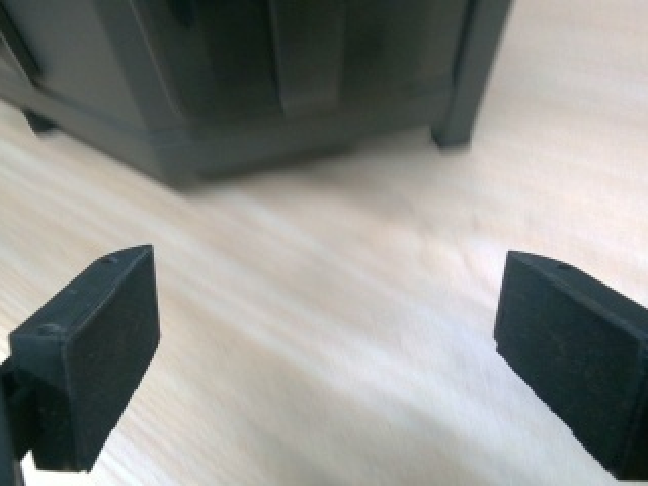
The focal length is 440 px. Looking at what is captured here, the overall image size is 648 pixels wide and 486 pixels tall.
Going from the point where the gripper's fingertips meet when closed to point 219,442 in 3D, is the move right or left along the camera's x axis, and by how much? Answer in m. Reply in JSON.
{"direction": "left", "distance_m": 0.021}

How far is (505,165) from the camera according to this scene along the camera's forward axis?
13.3 centimetres

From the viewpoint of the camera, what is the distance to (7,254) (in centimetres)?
12.1

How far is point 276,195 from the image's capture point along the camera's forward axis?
130 mm

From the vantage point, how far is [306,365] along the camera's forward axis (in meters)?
0.098

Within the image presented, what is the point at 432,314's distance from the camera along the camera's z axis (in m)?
0.105

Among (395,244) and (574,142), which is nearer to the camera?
(395,244)

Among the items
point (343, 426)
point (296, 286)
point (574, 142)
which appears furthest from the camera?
point (574, 142)

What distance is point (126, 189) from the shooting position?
0.440 feet

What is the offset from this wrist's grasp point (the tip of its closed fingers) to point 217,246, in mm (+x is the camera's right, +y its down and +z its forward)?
(-28, -6, 6)

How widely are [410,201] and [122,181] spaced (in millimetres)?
89

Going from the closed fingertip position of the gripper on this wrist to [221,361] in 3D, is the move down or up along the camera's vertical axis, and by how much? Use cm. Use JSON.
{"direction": "down", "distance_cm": 2.1}

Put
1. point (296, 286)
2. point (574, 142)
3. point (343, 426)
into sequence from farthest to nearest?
point (574, 142) > point (296, 286) > point (343, 426)

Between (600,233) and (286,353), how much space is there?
85mm

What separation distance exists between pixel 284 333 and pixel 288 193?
4.5cm

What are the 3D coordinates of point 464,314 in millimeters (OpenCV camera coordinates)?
(32, 17, 104)

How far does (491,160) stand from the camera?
5.30 inches

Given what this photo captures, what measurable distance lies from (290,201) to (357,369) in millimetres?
53

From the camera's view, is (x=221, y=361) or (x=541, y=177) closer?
(x=221, y=361)

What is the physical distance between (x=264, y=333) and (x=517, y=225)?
0.071m

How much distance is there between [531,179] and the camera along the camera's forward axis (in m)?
0.129

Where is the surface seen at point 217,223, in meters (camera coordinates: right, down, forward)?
(-0.031, -0.005, 0.124)

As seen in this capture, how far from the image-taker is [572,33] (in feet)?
0.571

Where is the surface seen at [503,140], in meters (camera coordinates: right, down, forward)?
(0.054, -0.031, 0.139)

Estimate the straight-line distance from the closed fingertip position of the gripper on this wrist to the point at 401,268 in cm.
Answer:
2.0

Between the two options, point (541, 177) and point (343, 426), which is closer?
point (343, 426)

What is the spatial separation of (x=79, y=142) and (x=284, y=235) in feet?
0.289
